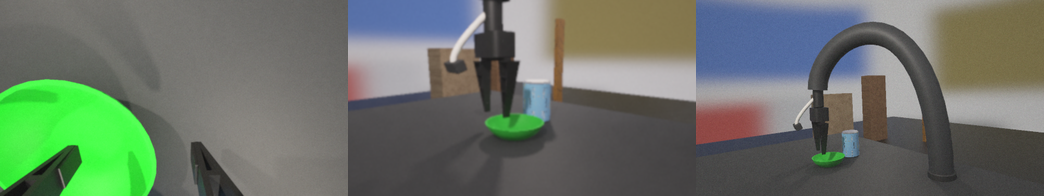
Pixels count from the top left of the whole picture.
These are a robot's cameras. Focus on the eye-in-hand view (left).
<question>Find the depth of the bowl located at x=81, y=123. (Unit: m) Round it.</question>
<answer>0.16</answer>
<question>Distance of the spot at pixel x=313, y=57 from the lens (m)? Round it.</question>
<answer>0.14</answer>
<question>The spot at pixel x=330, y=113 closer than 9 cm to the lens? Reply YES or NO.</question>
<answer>NO.</answer>
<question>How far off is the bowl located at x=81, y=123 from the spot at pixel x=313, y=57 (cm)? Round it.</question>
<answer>20</answer>
